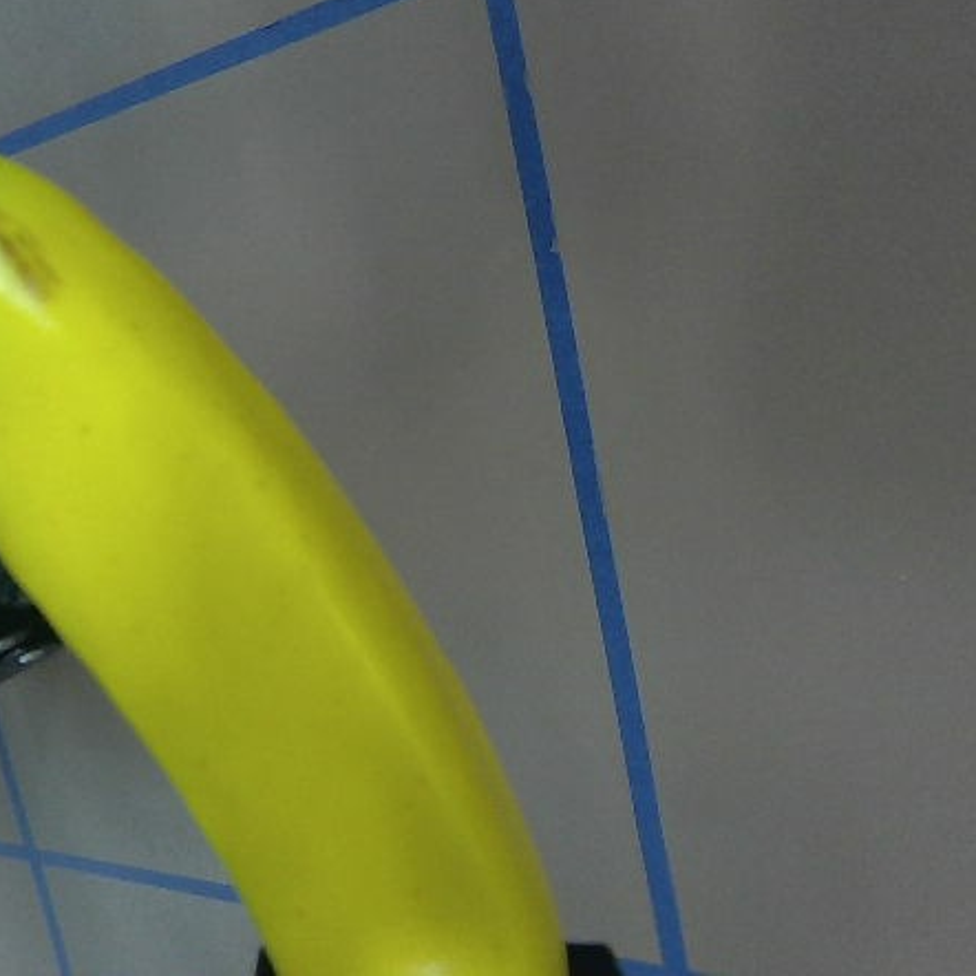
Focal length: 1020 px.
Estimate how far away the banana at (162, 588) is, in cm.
11.6
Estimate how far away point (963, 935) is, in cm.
34.8
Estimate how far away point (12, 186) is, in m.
0.120
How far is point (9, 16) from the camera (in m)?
0.471
